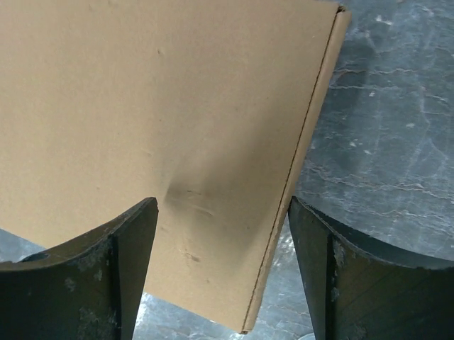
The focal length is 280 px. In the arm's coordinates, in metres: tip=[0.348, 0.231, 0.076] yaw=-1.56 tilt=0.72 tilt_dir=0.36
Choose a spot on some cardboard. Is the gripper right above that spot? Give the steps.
Cardboard: at (183, 103)
Going straight down, the gripper lands at: (222, 203)
Gap right in the image ≈ -0.020 m
Gap up in the image ≈ 0.053 m
Image right, in the arm's axes = (cos(yaw), sin(yaw)) = (cos(-1.56), sin(-1.56)) = (0.011, -1.000)
Image up, in the arm's axes = (-sin(yaw), cos(yaw)) = (1.000, 0.011)
Move = gap right × image right + gap up × image up = -0.020 × (0.011, -1.000) + 0.053 × (1.000, 0.011) = (0.053, 0.021) m
Target = tip + move = (0.348, 0.231) + (0.053, 0.021) = (0.401, 0.252) m
Length of the move = √(0.053² + 0.021²) = 0.057 m
Lined up (within 0.02 m)? 0.057 ≥ 0.02, so no
